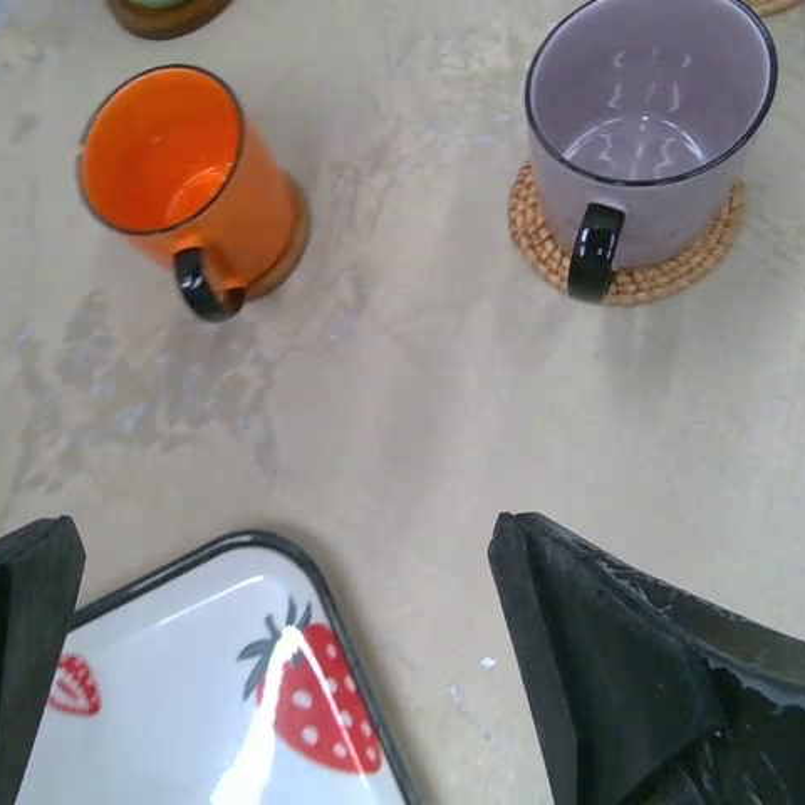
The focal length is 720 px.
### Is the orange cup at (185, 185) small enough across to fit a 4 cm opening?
No

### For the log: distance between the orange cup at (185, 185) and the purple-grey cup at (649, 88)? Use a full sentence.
The estimated distance from the purple-grey cup at (649, 88) to the orange cup at (185, 185) is 23.4 cm.

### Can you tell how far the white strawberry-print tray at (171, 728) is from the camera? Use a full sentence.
From where the picture was taken, the white strawberry-print tray at (171, 728) is about 36.1 cm away.

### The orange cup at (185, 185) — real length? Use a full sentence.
Judging from the image, the orange cup at (185, 185) is about 12.6 cm long.

